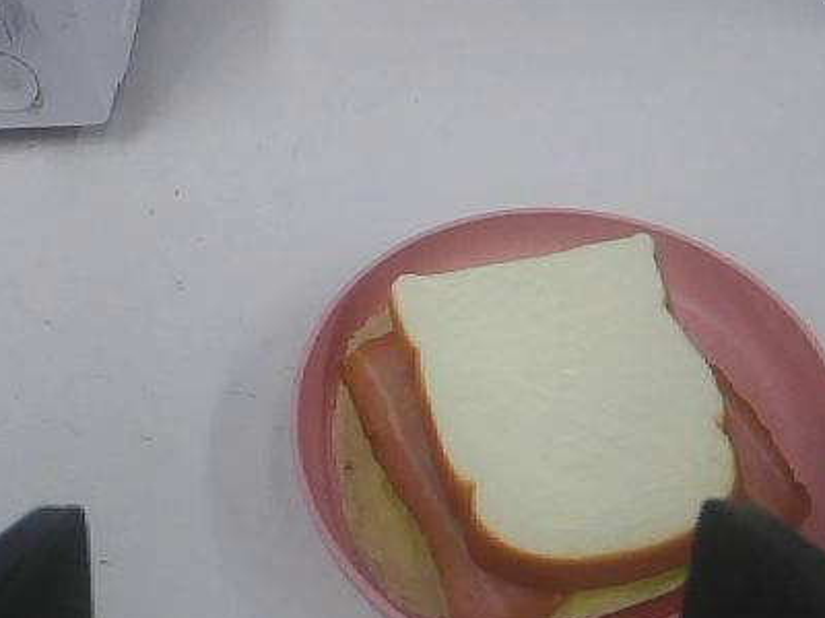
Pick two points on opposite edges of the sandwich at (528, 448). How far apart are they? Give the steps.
Real span ≈ 14.1 cm
Edges: (361, 550), (694, 348)
Apparent span = √((694 - 361)² + (550 - 348)²) = 389 px
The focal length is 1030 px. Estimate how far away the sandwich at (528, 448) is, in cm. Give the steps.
Depth = focal length × real span / apparent span = 1030 × 14.1 / 389 = 37.3 cm
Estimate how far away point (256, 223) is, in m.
0.497
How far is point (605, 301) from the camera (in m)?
0.389
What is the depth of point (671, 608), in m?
0.358
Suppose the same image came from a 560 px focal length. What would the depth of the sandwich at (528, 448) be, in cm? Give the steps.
Depth = focal length × real span / apparent span = 560 × 14.1 / 389 = 20.3 cm
